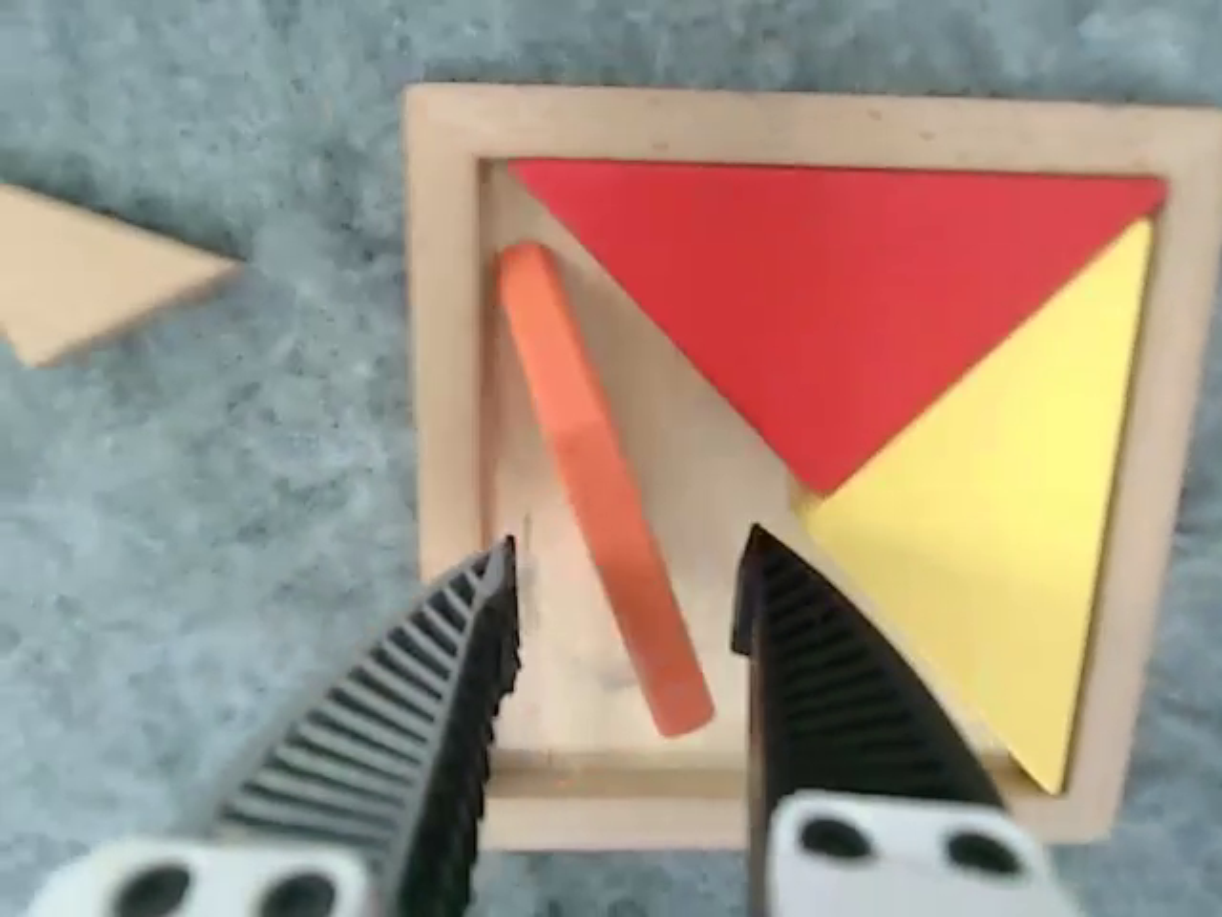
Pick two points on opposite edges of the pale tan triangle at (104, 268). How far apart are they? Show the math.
Actual span ≈ 2.0 cm
Edges: (78, 348), (120, 221)
Span in the image = sqrt((120 - 78)^2 + (348 - 221)^2) = 134 px
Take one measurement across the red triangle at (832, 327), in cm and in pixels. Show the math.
Actual span ≈ 4.9 cm
Edges: (828, 492), (837, 169)
Span in the image = sqrt((837 - 828)^2 + (492 - 169)^2) = 323 px
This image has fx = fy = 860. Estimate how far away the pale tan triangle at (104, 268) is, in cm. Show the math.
Distance = focal length * actual span / span in the image = 860 * 2.0 / 134 = 12.8 cm
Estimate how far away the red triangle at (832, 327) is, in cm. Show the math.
Distance = focal length * actual span / span in the image = 860 * 4.9 / 323 = 13.0 cm
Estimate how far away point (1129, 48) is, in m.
0.13
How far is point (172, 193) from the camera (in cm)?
13.3
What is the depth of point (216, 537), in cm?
14.4
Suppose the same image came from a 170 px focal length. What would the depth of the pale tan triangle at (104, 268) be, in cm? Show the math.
Distance = focal length * actual span / span in the image = 170 * 2.0 / 134 = 2.5 cm
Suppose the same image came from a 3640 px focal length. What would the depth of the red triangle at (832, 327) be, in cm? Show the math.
Distance = focal length * actual span / span in the image = 3640 * 4.9 / 323 = 55.2 cm
